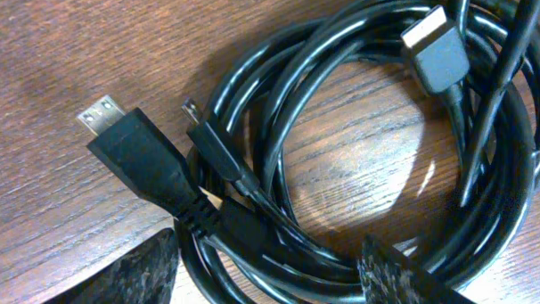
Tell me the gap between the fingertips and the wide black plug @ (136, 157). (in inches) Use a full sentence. The Euclidean distance from the gripper fingertips to the wide black plug @ (136, 157) is 2.0 inches.
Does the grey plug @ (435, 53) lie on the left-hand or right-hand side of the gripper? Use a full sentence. From the hand's current position, the grey plug @ (435, 53) is to the right.
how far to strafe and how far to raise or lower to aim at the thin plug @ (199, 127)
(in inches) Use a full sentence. In the plane at right angles to the fingers, the tool must move to align with the thin plug @ (199, 127) by 0.8 inches left and 1.5 inches up.
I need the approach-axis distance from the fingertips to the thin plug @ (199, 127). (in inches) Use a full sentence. Projected onto the approach axis, the distance from the fingertips to the thin plug @ (199, 127) comes to 0.3 inches.
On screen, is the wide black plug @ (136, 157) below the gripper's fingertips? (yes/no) No.
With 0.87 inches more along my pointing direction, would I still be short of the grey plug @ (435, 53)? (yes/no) no
